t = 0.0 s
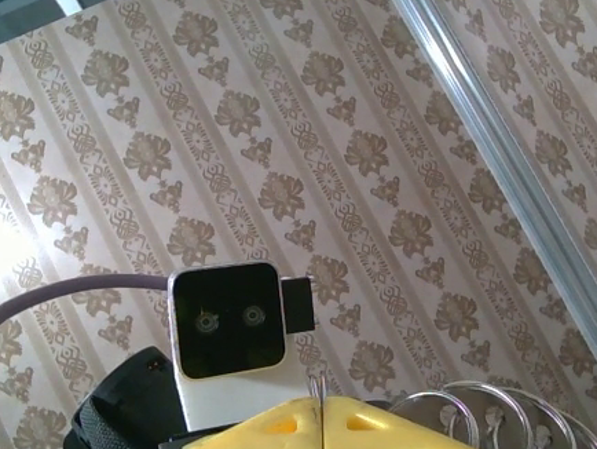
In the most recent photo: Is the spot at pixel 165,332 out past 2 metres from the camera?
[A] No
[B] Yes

[A] No

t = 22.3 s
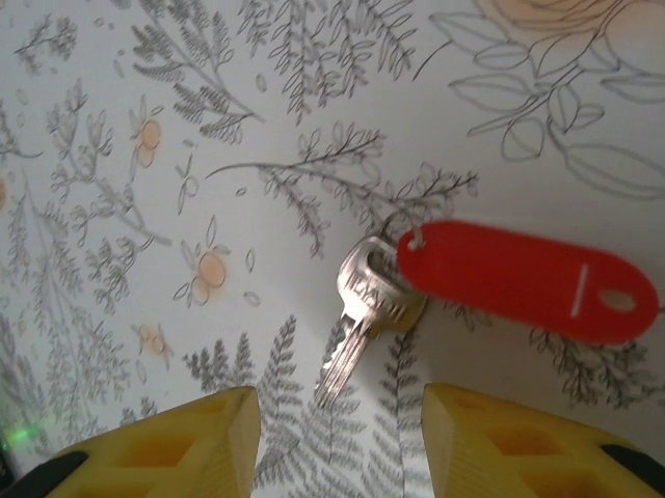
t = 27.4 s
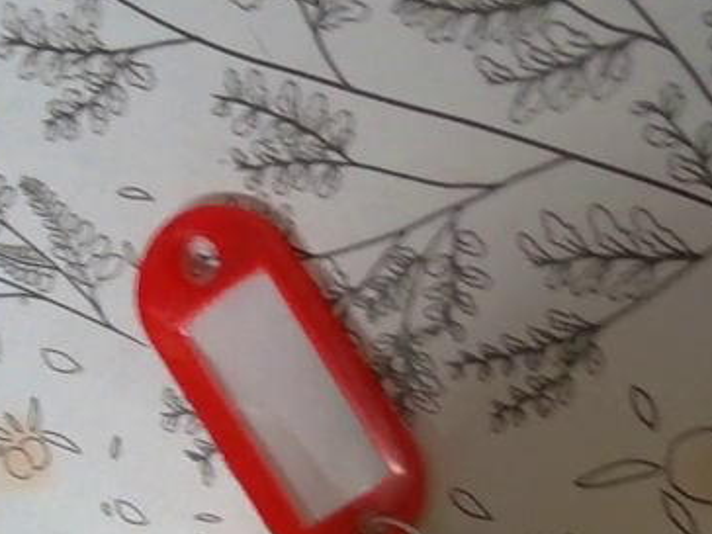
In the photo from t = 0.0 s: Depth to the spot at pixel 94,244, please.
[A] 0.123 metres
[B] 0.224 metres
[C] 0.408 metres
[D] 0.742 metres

[D] 0.742 metres

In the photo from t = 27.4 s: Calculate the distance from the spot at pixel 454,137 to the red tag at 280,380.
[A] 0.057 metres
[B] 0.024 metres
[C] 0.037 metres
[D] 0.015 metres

[C] 0.037 metres

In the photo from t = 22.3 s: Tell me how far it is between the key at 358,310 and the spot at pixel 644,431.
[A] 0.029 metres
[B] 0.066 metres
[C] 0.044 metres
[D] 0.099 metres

[B] 0.066 metres

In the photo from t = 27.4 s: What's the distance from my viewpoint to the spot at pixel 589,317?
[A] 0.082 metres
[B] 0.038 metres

[A] 0.082 metres

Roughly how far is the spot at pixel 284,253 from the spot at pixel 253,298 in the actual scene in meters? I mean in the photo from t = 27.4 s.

0.007 metres

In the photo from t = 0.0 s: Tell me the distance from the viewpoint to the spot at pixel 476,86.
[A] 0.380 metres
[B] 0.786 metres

[B] 0.786 metres

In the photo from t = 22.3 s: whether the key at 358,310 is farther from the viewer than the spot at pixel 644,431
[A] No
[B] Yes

[B] Yes

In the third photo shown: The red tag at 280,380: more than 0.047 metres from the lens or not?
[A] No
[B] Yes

[B] Yes

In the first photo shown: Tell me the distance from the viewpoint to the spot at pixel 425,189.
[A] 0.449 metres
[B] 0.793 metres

[B] 0.793 metres

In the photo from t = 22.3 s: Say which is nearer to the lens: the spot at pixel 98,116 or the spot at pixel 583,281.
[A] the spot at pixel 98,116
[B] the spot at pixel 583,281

[B] the spot at pixel 583,281

